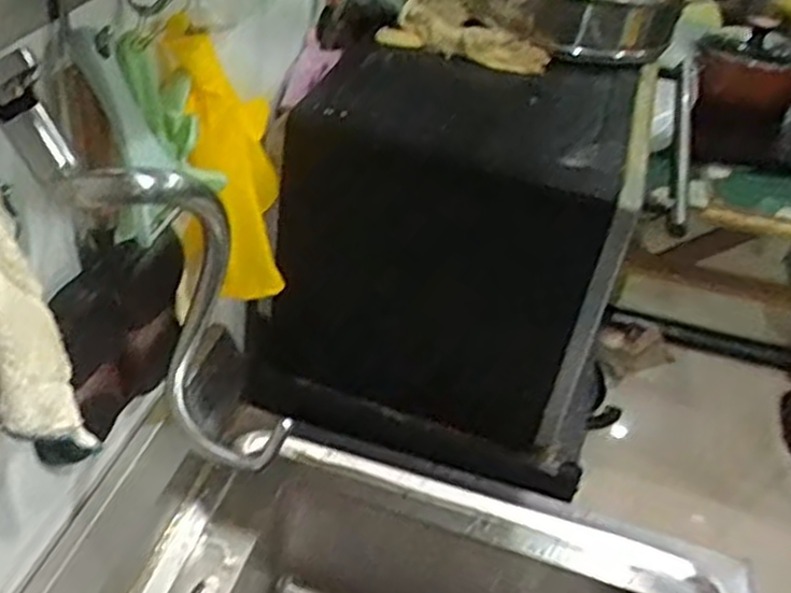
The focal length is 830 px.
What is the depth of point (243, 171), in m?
0.699
